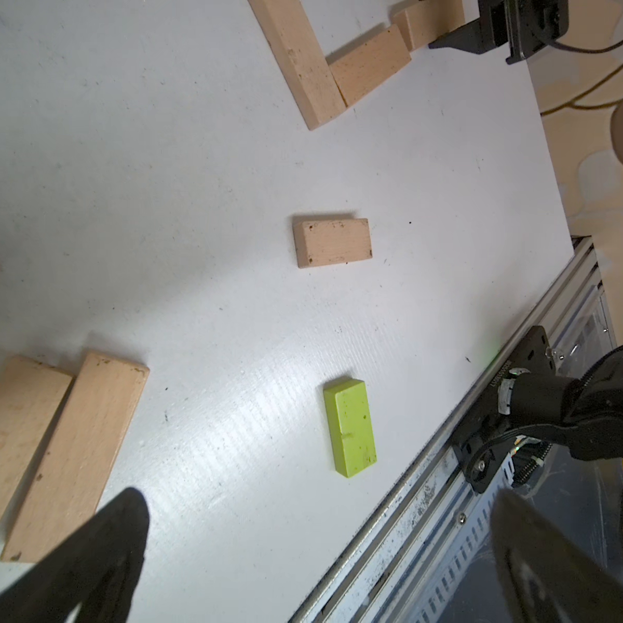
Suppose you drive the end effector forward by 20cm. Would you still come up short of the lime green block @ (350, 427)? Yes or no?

No.

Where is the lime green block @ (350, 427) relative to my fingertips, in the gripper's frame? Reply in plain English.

Using the gripper's own axes, the move from the fingertips to the lime green block @ (350, 427) is 2.3cm to the right, 9.4cm down and 12.4cm forward.

